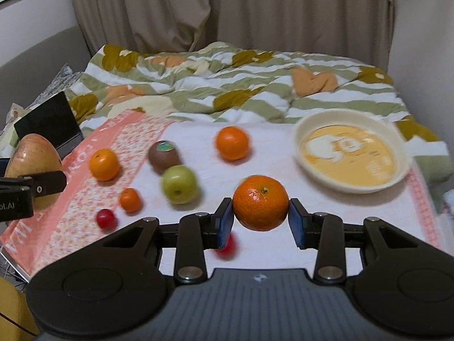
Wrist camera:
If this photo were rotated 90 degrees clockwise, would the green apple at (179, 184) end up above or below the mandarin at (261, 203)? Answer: Above
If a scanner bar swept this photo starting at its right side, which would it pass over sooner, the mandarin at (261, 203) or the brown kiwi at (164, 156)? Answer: The mandarin
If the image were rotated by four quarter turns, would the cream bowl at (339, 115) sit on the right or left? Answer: Right
